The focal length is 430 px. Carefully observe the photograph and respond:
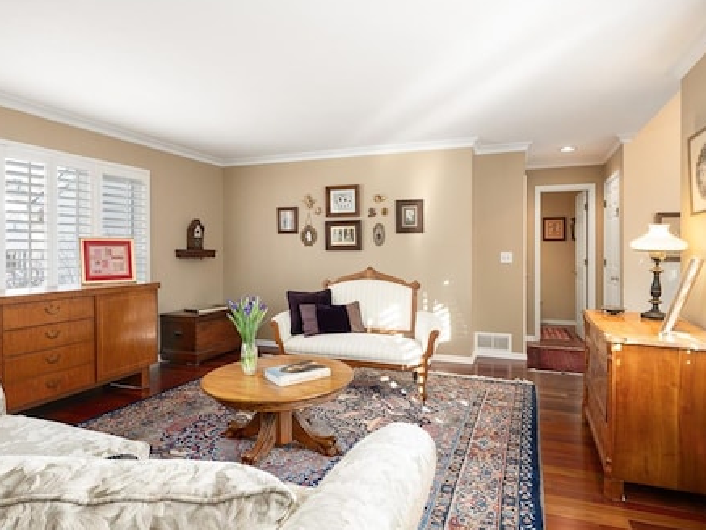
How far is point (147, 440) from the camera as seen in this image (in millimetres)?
2873

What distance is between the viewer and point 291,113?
12.7 feet

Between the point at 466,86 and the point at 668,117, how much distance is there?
2637mm

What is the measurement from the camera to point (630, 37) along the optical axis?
247cm

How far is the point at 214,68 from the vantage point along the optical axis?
115 inches

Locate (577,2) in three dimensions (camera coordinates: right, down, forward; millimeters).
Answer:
(1114, -1303, 2102)

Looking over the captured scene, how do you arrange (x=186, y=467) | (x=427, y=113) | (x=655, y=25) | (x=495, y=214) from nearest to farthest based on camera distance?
1. (x=186, y=467)
2. (x=655, y=25)
3. (x=427, y=113)
4. (x=495, y=214)

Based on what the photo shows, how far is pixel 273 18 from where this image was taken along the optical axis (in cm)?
229

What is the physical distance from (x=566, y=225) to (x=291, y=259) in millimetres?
5007

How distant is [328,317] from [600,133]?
3.46 m

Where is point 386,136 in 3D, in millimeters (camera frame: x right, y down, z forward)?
(369, -1395, 4628)

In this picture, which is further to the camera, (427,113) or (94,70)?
(427,113)

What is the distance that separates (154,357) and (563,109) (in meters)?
4.35

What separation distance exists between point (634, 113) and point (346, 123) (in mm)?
2647

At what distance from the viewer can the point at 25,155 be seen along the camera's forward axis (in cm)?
358

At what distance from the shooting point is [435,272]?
16.0ft

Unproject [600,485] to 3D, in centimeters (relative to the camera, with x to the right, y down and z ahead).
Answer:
(133, 118, 234)

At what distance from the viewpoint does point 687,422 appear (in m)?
2.07

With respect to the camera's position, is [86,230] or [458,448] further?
[86,230]

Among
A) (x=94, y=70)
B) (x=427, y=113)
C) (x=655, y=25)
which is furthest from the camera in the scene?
(x=427, y=113)

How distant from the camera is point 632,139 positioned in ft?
15.1

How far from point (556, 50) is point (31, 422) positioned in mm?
3407

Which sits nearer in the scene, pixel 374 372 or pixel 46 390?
pixel 46 390
